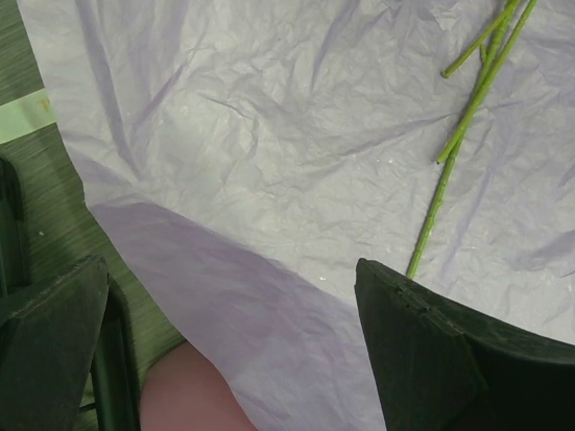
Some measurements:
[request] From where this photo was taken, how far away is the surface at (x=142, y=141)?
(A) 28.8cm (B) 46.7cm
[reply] (A) 28.8cm
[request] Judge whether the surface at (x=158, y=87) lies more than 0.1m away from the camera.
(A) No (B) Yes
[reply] (B) Yes
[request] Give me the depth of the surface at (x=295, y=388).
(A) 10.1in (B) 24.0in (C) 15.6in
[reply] (A) 10.1in
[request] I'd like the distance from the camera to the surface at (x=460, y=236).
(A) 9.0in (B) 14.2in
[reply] (B) 14.2in
